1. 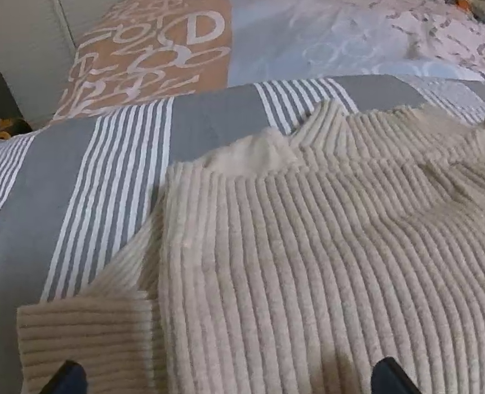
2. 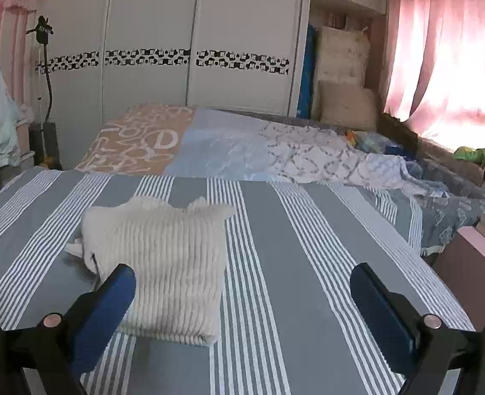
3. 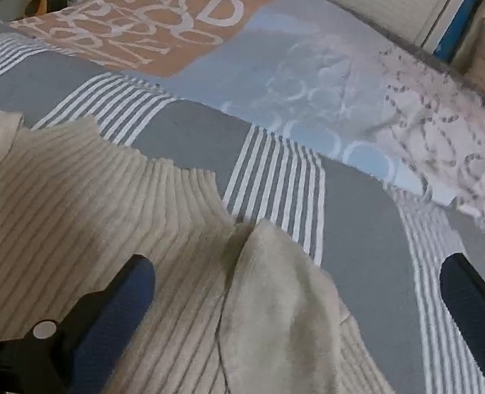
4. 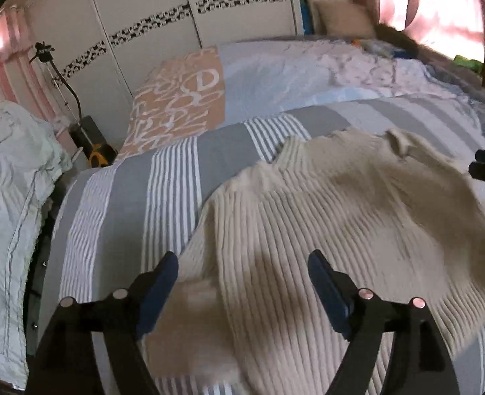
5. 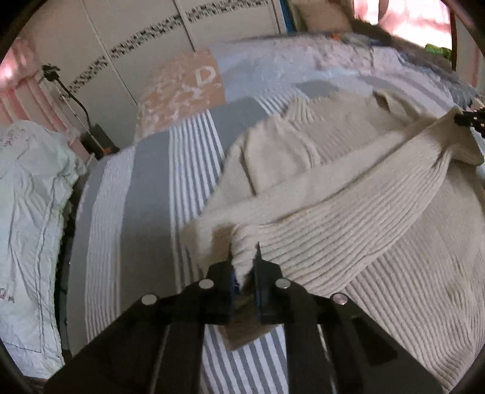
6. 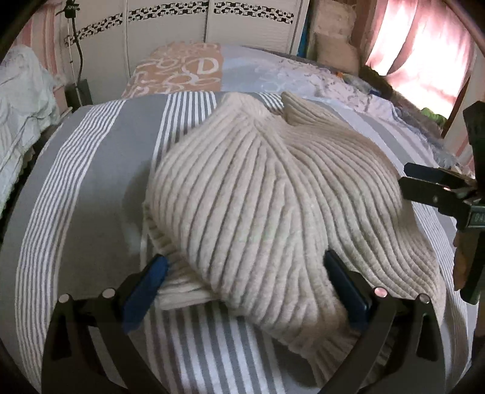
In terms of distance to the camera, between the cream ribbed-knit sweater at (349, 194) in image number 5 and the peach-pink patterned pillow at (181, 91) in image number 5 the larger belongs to the peach-pink patterned pillow.
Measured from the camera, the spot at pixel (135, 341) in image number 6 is 0.08m away.
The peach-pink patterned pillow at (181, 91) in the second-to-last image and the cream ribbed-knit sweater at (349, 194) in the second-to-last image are 1.09m apart.
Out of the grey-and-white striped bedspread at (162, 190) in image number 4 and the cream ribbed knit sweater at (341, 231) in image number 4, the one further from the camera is the grey-and-white striped bedspread.
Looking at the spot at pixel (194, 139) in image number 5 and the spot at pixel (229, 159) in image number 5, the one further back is the spot at pixel (194, 139) in image number 5.
